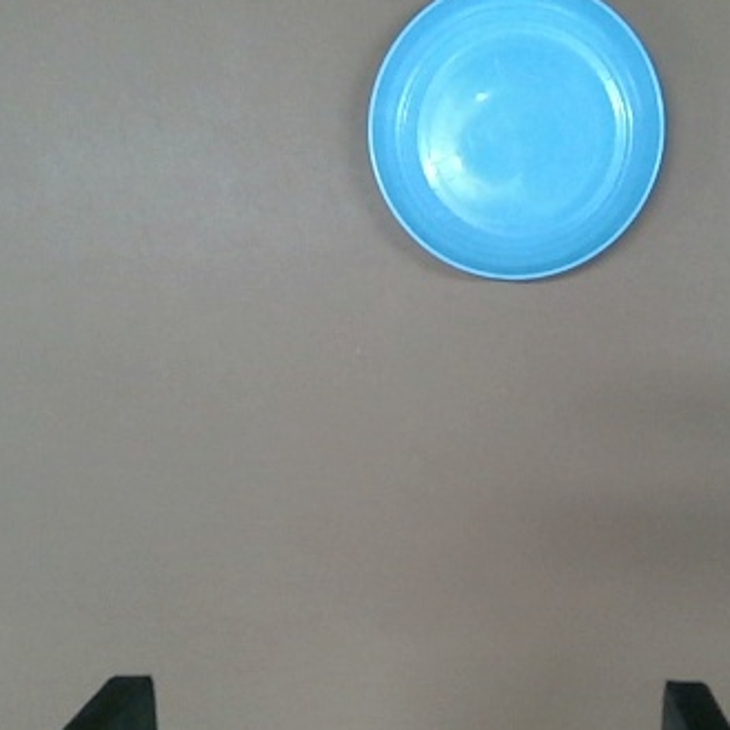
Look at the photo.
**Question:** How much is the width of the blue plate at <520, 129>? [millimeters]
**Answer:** Approx. 201 mm.

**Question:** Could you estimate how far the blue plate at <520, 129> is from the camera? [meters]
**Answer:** Approx. 0.598 m.

